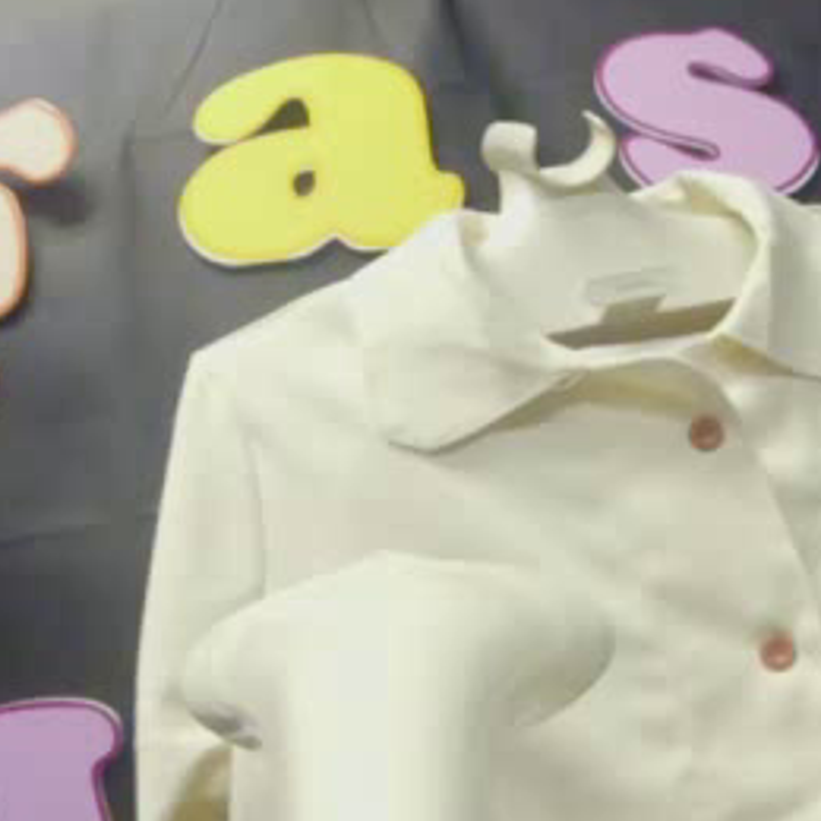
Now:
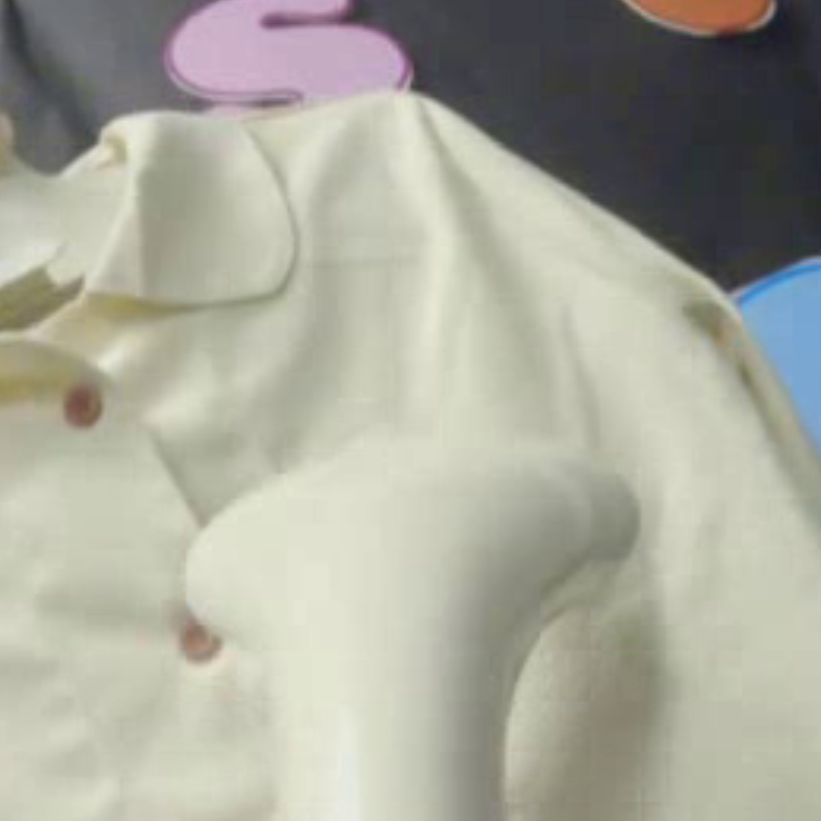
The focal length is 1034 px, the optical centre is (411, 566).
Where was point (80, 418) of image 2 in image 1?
[702, 441]
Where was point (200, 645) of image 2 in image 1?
[780, 659]
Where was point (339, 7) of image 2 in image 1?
[759, 75]
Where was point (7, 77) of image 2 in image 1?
[441, 47]
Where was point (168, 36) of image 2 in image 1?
[601, 55]
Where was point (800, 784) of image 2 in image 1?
out of view
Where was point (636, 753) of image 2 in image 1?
out of view
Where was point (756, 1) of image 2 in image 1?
out of view
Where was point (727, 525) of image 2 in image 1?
out of view
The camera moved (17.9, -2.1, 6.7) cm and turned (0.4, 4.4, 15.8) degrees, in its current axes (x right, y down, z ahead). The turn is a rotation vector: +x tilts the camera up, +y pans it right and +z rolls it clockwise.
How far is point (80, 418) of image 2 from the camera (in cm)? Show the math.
Match in image 1: (702, 441)
Lens distortion: too large to triangulate
Depth ≈ 33.7 cm
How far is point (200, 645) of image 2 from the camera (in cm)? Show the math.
Match in image 1: (780, 659)
Lens distortion: too large to triangulate
Depth ≈ 31.0 cm
